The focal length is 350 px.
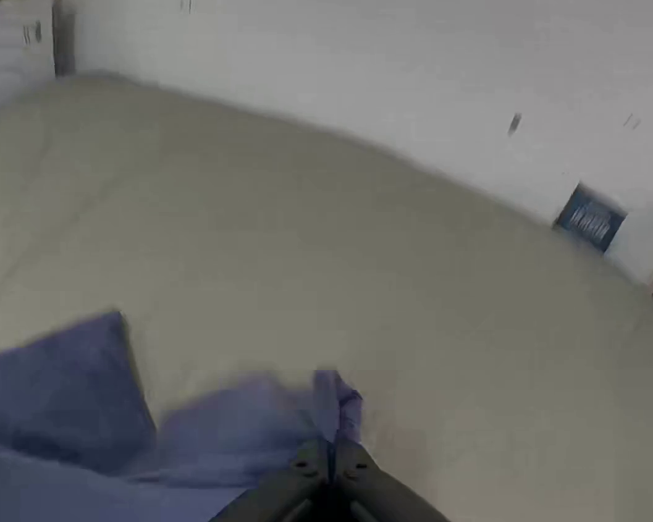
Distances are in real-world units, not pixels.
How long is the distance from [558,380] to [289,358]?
1.345 feet

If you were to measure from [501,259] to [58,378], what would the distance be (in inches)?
29.93

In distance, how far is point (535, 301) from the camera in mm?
589

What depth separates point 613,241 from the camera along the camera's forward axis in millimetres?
759

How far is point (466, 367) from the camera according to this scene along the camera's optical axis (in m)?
0.427

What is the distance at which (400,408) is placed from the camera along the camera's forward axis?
0.360m

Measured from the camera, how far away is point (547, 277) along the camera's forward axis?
677 mm

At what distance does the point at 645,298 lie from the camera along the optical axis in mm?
706

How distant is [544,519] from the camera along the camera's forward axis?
27.0cm

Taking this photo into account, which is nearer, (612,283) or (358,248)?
(358,248)

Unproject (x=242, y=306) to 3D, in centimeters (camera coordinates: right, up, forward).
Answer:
(-10.2, -5.5, 41.7)

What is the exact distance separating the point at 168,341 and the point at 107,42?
1260 millimetres

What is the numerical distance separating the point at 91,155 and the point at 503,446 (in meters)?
0.863

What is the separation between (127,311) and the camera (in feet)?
1.200

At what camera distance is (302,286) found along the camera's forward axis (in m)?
0.470

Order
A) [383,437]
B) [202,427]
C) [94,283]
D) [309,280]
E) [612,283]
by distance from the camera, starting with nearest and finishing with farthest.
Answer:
1. [202,427]
2. [383,437]
3. [94,283]
4. [309,280]
5. [612,283]

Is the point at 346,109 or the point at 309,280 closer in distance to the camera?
the point at 309,280

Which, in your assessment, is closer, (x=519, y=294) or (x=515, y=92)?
(x=519, y=294)

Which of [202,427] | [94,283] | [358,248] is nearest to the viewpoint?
[202,427]

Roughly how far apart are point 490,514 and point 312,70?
971 millimetres

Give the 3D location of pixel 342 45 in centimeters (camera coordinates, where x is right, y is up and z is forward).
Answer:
(3.6, 54.2, 78.1)

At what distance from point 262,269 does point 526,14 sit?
0.795m

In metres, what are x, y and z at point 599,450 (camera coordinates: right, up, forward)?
(0.388, -0.260, 0.346)
